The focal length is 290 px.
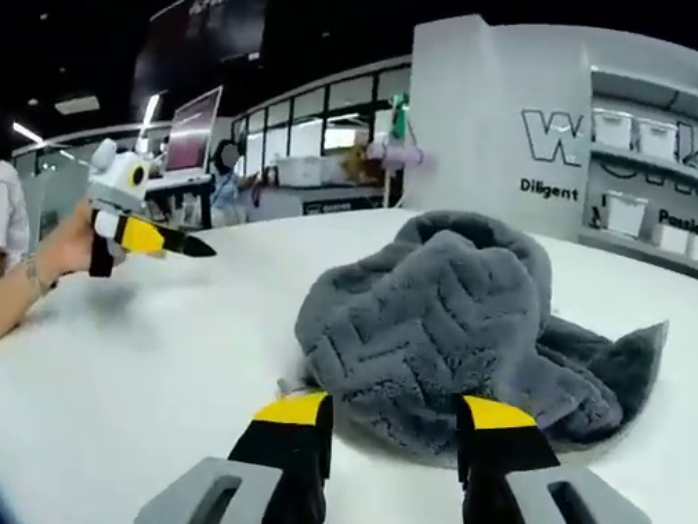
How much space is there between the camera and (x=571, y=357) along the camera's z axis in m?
0.171

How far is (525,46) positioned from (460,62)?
67.1 centimetres

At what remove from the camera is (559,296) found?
0.319 metres

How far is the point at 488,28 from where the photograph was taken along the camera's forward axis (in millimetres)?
1913

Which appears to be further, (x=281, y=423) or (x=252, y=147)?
(x=252, y=147)

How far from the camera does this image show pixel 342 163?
9.195ft

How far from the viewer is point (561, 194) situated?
192.5cm

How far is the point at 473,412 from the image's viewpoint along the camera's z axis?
0.271 feet

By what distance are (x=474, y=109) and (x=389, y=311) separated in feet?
9.051

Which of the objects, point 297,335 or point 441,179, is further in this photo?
point 441,179

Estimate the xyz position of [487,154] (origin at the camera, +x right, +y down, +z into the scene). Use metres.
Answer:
(1.209, -0.981, 2.295)

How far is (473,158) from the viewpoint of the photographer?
237.8 cm

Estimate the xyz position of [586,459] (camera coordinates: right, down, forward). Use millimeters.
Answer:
(127, 112, 94)

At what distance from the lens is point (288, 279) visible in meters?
0.373

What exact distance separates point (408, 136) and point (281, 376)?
254.9cm

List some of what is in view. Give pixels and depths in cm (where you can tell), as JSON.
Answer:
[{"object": "white table", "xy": [137, 376]}, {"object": "grey towel", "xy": [455, 328], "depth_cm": 13.5}]

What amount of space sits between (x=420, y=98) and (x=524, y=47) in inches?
46.30

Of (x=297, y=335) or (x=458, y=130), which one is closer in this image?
(x=297, y=335)
